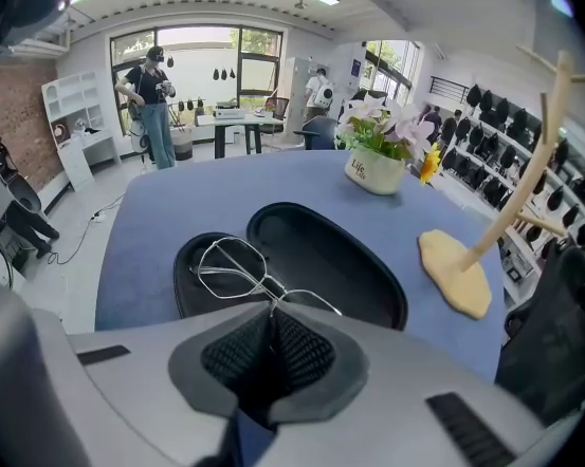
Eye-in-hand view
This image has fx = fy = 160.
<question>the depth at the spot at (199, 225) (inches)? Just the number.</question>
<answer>7.2</answer>
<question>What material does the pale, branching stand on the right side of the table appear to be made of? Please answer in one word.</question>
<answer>Wood</answer>
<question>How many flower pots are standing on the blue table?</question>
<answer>There is one flower pot on the blue table.</answer>
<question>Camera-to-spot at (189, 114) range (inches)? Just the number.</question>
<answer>99.6</answer>
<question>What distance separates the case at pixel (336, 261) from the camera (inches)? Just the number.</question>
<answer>6.1</answer>
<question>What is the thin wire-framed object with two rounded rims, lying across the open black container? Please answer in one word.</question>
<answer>Glasses</answer>
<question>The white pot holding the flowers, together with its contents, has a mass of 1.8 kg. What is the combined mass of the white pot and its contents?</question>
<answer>The combined mass of the white pot and its contents is 1.8 kg.</answer>
